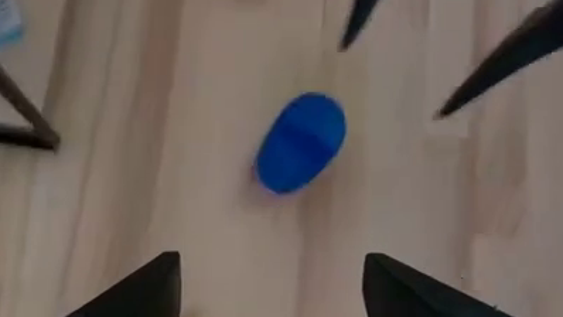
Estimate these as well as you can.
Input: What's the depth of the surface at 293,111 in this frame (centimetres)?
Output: 27.6
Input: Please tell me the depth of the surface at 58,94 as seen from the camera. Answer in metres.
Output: 0.328
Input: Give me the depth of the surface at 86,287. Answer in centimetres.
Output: 29.9
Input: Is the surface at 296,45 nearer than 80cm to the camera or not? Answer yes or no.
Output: Yes.
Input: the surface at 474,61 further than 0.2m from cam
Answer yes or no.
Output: Yes.
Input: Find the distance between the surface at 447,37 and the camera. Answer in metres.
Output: 0.419
